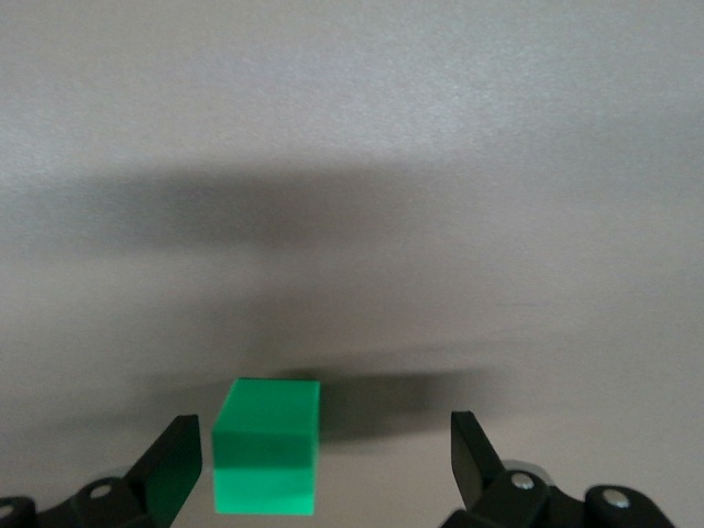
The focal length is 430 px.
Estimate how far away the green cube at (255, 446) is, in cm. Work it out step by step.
True span ≈ 3.5 cm
Edges: (212, 445), (316, 448)
Span in the image = √((316 - 212)² + (448 - 445)²) = 104 px
Distance from the camera = focal length · true span / span in the image = 430 · 3.5 / 104 = 14.5 cm
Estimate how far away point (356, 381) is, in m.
0.176
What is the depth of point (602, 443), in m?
0.185
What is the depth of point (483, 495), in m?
0.099
